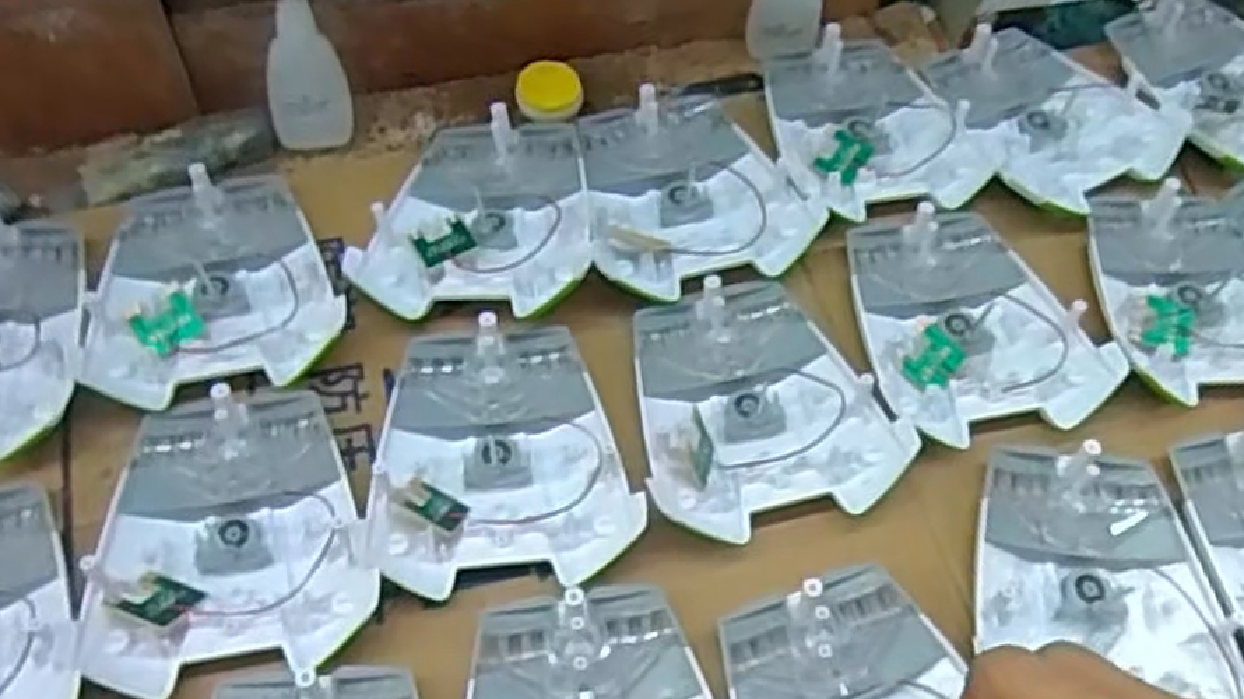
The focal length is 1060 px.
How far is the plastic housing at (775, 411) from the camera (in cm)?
41.8
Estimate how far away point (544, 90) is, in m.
0.51
